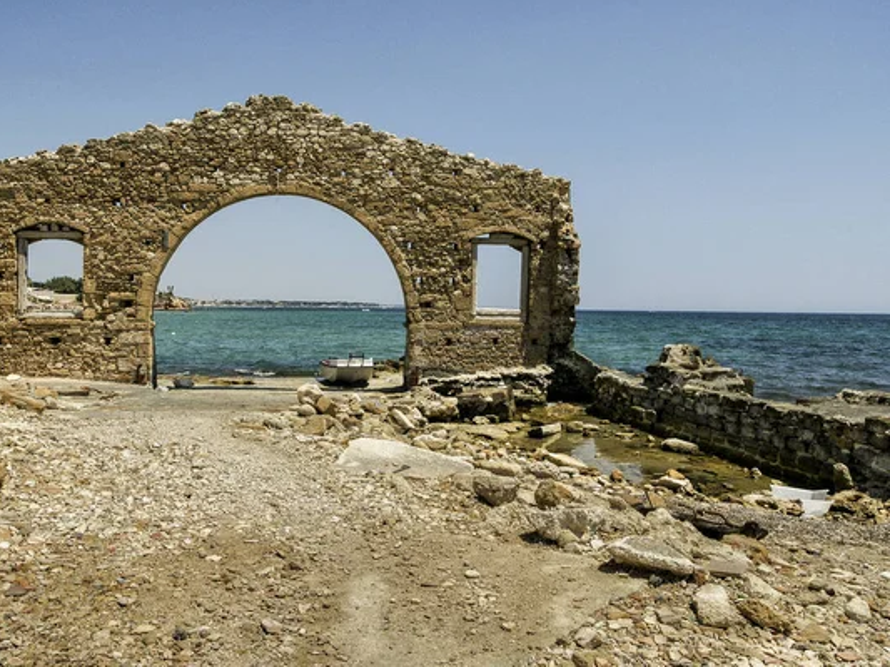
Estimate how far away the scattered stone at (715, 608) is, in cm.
448.0
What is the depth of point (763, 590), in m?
4.867
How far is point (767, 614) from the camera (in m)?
4.461
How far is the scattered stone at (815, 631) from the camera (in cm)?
435.9
